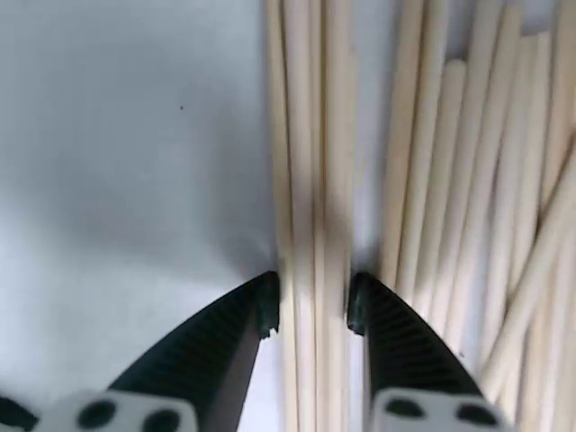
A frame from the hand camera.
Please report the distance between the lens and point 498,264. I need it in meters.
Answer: 0.127 meters
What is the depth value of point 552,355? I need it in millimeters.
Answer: 138 millimeters
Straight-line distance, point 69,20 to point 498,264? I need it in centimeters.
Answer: 13.8 centimeters
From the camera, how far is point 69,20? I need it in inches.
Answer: 4.0 inches
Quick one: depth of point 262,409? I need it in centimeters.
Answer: 14.9 centimeters
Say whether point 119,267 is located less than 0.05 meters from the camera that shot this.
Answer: no
